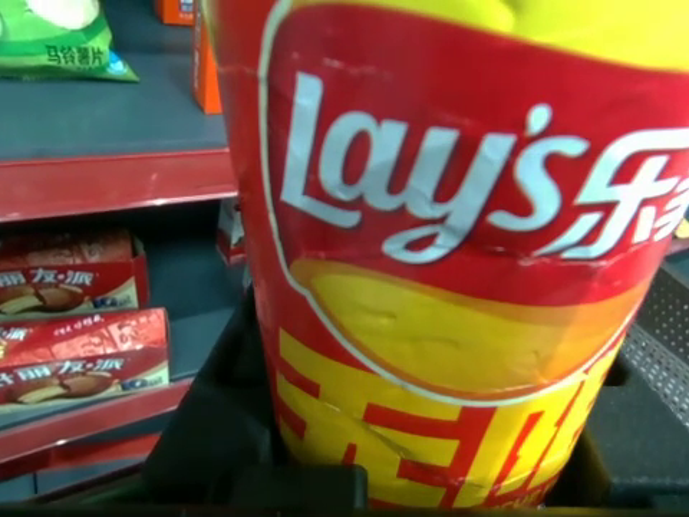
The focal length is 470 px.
How far would I have to move to get from the surface at (x=81, y=352) to the surface at (x=5, y=287) in a straight line? -> That's roughly 166 millimeters.
How far would I have to move to get from the surface at (x=157, y=397) to the surface at (x=204, y=226) in a straight line? -> That's roughly 323 millimeters.
How far would I have to move to get from the surface at (x=162, y=101) to the surface at (x=30, y=237) in a straight line? -> That's roughly 387 millimeters.
Do you think the surface at (x=5, y=287) or the surface at (x=162, y=101) is closer to the camera? -> The surface at (x=162, y=101), I think.
The surface at (x=81, y=352) and the surface at (x=204, y=226): how much farther off is the second one? -> The surface at (x=204, y=226) sits 312 millimeters further back.
